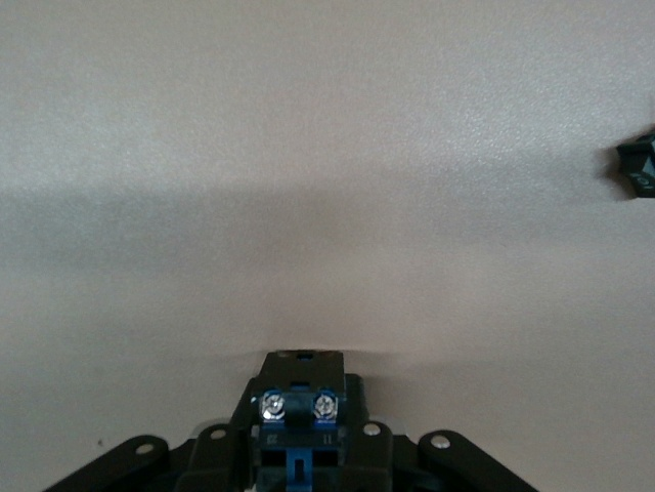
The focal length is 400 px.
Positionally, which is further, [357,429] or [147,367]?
[147,367]

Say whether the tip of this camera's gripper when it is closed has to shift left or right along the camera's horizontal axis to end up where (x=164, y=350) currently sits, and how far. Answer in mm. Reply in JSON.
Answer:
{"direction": "left", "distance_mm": 55}

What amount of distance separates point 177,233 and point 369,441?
9.7 centimetres

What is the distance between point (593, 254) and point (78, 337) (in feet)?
0.652

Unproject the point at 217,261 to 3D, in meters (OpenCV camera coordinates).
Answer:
(-0.042, 0.004, 0.148)

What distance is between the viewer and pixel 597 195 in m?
0.142

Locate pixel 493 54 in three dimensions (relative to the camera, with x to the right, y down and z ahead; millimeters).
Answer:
(56, -67, 134)

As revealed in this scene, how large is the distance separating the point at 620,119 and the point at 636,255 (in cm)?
5.0

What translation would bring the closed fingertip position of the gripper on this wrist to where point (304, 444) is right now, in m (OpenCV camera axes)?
(0.002, -0.005, -0.047)

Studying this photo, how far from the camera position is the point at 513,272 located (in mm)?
147

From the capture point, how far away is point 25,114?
0.455ft

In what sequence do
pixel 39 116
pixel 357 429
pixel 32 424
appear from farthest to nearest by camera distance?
pixel 32 424, pixel 39 116, pixel 357 429

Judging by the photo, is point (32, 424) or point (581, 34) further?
point (32, 424)

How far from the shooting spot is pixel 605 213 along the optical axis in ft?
0.470

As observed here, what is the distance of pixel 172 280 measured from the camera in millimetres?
149

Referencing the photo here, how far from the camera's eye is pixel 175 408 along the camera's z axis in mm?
158

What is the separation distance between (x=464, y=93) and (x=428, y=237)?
0.168 feet

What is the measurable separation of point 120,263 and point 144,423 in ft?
0.218

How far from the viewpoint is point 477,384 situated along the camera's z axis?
0.156 meters

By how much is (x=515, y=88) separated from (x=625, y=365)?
0.115 m

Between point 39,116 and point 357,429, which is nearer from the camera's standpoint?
point 357,429

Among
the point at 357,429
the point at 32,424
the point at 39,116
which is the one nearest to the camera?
the point at 357,429

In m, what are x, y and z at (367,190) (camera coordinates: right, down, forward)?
(0.013, -0.022, 0.143)

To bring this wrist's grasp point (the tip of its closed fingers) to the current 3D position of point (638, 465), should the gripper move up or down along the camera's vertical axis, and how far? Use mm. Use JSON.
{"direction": "down", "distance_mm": 26}

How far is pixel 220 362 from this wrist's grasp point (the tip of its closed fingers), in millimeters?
39

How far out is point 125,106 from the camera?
0.452ft

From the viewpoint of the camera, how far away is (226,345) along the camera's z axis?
0.153 meters
